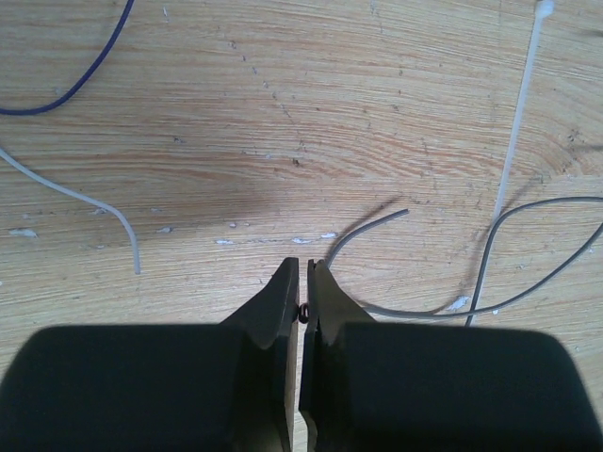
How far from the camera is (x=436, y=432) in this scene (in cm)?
2.9

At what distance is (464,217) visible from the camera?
0.22m

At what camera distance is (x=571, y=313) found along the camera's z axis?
0.911 feet

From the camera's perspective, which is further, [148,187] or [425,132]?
[425,132]

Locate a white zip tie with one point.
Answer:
(520, 113)

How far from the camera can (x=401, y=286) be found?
215 mm

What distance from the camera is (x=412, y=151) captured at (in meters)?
0.20

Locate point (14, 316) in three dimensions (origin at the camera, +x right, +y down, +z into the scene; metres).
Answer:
(-0.118, 0.037, 0.150)

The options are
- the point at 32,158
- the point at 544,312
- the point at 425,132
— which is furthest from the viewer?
the point at 544,312

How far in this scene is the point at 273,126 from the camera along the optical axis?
0.17 m

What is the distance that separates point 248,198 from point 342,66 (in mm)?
76

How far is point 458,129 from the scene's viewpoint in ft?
0.67

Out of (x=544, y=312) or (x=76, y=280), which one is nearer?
(x=76, y=280)

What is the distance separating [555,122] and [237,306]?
22.1 centimetres

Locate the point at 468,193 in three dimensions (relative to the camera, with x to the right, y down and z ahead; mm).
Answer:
(98, -20, 217)

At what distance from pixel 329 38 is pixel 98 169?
11.5 cm

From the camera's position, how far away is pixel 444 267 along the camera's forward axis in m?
0.22

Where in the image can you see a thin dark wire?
[304, 312]

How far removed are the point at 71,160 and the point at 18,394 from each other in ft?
0.45
